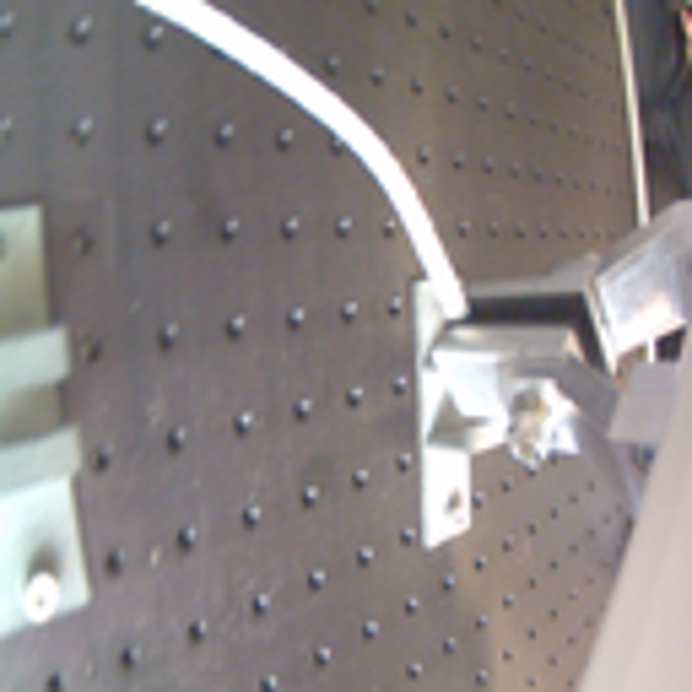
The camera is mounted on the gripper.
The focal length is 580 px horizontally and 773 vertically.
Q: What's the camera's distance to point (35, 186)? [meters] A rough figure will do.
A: Maybe 0.15 m.
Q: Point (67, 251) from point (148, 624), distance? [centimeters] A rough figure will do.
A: I get 9 cm.
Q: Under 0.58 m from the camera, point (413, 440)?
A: Yes
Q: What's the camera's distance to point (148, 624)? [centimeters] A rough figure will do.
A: Close to 17 cm.
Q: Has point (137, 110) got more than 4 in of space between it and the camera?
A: Yes
